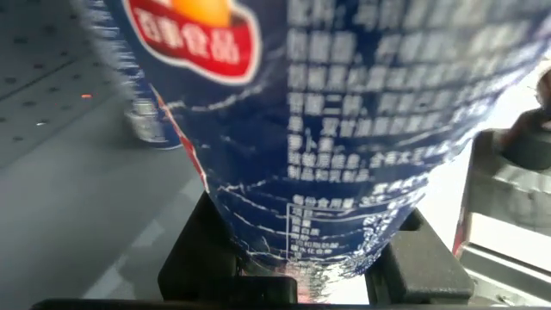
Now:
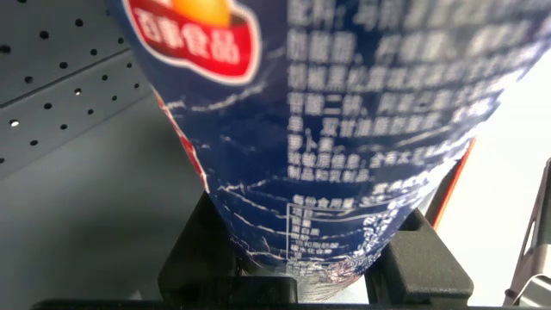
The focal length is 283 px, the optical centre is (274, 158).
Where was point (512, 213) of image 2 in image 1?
[447, 187]
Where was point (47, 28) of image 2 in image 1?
out of view
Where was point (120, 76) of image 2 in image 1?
[22, 115]
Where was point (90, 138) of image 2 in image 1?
out of view
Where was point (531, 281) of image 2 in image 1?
[462, 249]
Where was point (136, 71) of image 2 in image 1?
[40, 108]
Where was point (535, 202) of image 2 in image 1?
[466, 174]
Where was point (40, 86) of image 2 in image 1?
out of view
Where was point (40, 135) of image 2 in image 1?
out of view
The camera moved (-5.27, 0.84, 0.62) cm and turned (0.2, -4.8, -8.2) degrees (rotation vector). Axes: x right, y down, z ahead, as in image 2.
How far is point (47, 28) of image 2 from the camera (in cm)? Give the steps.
Match in image 1: out of view, so can't triangulate
Depth ≈ 19.5 cm
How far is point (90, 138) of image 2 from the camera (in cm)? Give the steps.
Match in image 1: out of view, so can't triangulate
Depth ≈ 26.0 cm
